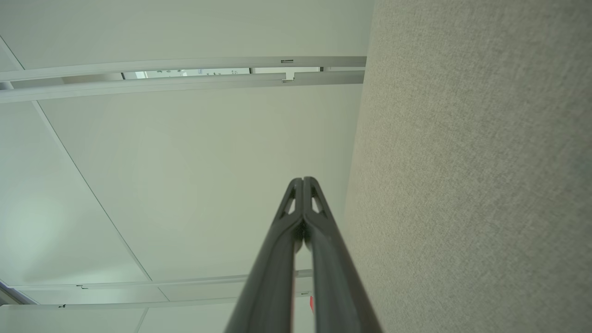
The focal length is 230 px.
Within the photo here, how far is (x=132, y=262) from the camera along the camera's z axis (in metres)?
1.043

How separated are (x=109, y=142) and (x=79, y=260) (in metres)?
0.697

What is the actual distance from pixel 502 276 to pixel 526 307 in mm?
18

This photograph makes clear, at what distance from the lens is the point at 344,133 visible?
31.11 inches

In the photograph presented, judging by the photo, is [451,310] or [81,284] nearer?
[451,310]

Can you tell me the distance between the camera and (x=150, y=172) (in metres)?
0.808

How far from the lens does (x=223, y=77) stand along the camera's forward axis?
663mm

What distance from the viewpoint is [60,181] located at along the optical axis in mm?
789

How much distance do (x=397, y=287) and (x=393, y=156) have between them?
155 millimetres

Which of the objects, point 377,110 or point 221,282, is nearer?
point 377,110

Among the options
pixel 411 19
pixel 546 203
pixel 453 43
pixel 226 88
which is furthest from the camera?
pixel 226 88

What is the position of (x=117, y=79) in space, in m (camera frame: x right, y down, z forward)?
(-0.510, -0.248, 0.638)

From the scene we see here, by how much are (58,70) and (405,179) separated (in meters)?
0.910

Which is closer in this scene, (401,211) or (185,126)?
(401,211)

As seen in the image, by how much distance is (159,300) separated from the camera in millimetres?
1192

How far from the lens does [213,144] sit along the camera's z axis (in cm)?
77.3

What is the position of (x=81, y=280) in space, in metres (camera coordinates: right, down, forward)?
(-1.073, 0.577, 1.091)

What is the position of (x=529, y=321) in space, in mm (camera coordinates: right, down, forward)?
(133, 89, 120)

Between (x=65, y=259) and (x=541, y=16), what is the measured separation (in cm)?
156.7

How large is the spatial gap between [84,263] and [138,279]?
246 mm

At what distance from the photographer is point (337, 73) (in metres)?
0.683

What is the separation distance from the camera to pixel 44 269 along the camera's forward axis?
40.56 inches

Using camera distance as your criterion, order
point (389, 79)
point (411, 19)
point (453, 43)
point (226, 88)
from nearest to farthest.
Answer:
point (453, 43) < point (411, 19) < point (389, 79) < point (226, 88)
